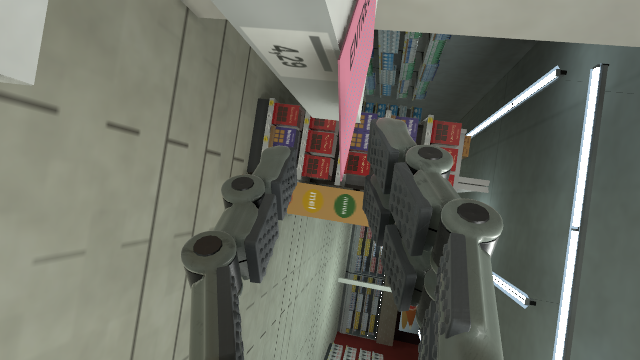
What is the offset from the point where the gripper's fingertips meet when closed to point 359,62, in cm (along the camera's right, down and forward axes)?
(1.7, -6.3, 5.2)

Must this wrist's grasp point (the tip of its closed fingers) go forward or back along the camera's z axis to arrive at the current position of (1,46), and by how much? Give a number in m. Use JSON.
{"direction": "forward", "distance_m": 0.152}

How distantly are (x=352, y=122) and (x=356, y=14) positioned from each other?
0.061 meters

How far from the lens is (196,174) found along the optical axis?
82.57 inches

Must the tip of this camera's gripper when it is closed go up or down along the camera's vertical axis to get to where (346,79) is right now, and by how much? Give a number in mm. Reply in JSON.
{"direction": "up", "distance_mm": 43}

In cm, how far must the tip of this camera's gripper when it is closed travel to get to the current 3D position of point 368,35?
12.2

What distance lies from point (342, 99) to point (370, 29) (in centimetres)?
10.1

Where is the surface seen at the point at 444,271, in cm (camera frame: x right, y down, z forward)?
(2.8, 2.1, 8.1)

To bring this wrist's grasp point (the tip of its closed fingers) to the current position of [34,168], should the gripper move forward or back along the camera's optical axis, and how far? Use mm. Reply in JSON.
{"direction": "forward", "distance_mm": 982}

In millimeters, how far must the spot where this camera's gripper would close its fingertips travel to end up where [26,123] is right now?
1302

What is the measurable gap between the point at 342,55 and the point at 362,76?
89mm

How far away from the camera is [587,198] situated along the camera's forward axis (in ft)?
11.700

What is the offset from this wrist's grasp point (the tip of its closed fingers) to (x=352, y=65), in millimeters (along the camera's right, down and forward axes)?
(11, -53, 26)

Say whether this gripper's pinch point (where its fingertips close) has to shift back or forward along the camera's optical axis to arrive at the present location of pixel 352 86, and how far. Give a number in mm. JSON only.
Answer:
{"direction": "forward", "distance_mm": 37}

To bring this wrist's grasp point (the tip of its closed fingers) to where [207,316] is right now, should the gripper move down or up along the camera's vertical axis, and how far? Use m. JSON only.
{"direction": "down", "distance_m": 0.033}

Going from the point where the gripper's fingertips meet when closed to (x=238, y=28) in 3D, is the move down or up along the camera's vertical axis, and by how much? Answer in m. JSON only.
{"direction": "up", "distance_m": 0.055}

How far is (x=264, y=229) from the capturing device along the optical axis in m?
0.110

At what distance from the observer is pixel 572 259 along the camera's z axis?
11.675ft

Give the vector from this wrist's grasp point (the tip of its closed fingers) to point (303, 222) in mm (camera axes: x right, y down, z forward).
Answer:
(-246, 623, 5118)

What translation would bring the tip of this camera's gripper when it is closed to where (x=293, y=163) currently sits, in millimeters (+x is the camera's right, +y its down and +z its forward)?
(-15, -5, -2)
